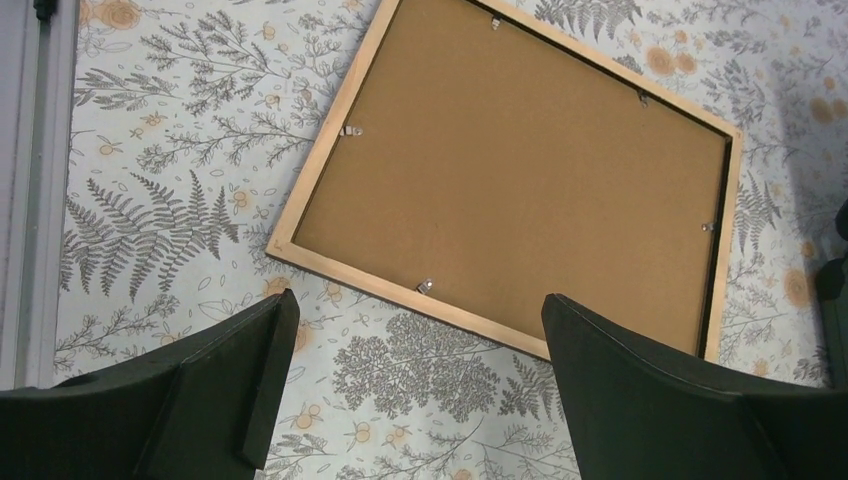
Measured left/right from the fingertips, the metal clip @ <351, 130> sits 6.5 cm to the left.
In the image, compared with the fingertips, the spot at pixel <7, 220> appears higher.
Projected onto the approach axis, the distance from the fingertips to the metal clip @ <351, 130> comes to 24.5 cm.
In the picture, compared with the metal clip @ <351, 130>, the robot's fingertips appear lower.
